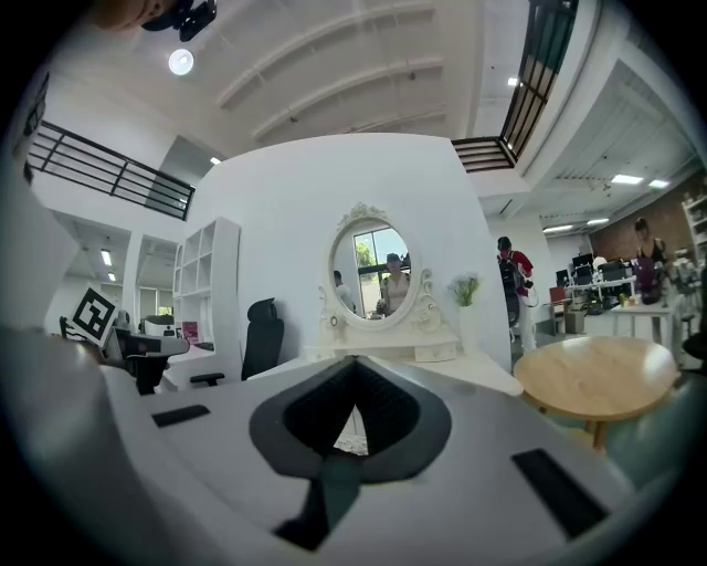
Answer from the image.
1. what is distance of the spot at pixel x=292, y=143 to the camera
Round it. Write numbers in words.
one hundred thirty-eight centimetres
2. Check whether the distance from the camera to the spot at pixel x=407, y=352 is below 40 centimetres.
nope
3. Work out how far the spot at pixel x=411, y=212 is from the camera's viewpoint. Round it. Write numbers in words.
eighty-nine centimetres
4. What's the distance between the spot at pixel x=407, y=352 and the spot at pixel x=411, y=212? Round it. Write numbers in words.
seventy-three centimetres
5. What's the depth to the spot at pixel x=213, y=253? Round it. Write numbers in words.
one hundred fifteen centimetres
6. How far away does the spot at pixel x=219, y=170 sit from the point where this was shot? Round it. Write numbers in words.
one hundred ninety-eight centimetres
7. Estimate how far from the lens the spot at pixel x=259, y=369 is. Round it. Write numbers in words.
eighty-nine centimetres
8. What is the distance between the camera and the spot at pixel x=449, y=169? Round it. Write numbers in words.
eighty-four centimetres
